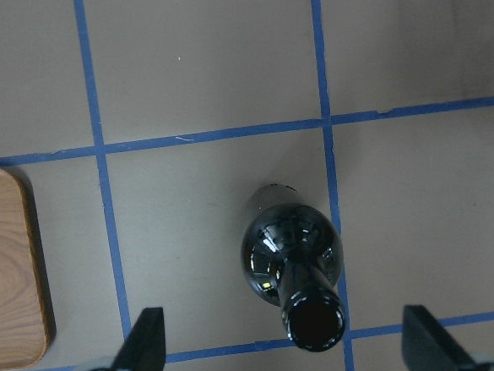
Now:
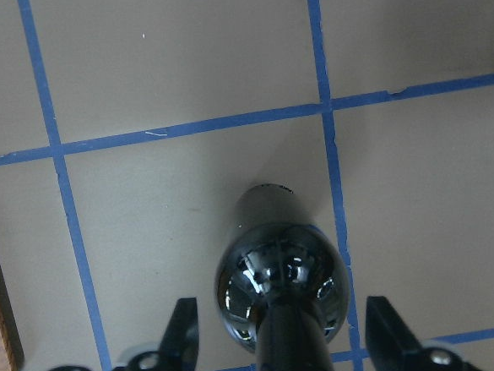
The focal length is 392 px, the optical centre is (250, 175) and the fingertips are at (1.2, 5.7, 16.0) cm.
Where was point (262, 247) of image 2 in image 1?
[277, 221]
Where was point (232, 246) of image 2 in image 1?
[252, 224]
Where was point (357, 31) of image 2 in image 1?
[353, 62]
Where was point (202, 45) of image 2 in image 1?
[225, 68]
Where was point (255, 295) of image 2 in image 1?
[272, 254]
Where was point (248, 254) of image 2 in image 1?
[266, 227]
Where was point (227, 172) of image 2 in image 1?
[242, 174]
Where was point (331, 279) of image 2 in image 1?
[330, 248]
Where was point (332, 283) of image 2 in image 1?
[331, 252]
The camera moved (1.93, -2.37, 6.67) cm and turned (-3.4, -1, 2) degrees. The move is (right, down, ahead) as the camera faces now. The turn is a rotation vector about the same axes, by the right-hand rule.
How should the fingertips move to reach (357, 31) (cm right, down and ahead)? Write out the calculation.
Same point in image 1: (353, 62)
Lens distortion: small
Without the rotation = (353, 62) rotated by (3.4, 1, -2) degrees = (358, 32)
Disparity in x = 358 - 357 = 1 px, too small to triangulate
Depth by eye ≈ 33.5 cm
Right of the camera = (x - centre x) × depth / focal length = (357 - 250) × 33.5 / 392 = 9.1 cm
Down from the camera = (y - centre y) × depth / focal length = (31 - 175) × 33.5 / 392 = -12.3 cm
Offset = (right, down, depth) - fingertips = (9.1, -12.3, 33.5) - (1.2, 5.7, 16.0) = (7.9, -18.0, 17.5) cm
Between the fingers? no
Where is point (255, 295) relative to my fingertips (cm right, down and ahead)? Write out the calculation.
Same point in image 1: (272, 254)
Lens distortion: small
Without the rotation = (272, 254) rotated by (3.4, 1, -2) degrees = (281, 229)
Disparity in y = 229 - 295 = -66 px
Pixels from centre = 229 - 175 = 54 px
Depth = (focal length × move down - pixels from centre × move ahead) / disparity = (392 × (-2.37) - 54 × 6.67) / (-66) = (-929.04 - 360.18) / (-66) = -1289.22 / (-66) = 19.5 cm
Right of the camera = (x - centre x) × depth / focal length = (255 - 250) × 19.5 / 392 = 0.2 cm
Down from the camera = (y - centre y) × depth / focal length = (295 - 175) × 19.5 / 392 = 6.0 cm
Offset = (right, down, depth) - fingertips = (0.2, 6.0, 19.5) - (1.2, 5.7, 16.0) = (-1.0, 0.3, 3.5) cm
Between the fingers? no
